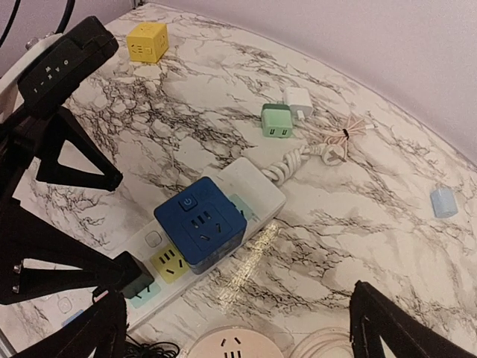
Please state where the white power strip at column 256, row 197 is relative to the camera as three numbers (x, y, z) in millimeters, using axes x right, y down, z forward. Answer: (26, 22, 286)
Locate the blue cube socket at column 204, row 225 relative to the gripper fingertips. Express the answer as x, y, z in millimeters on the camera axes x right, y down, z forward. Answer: (-24, -13, 112)
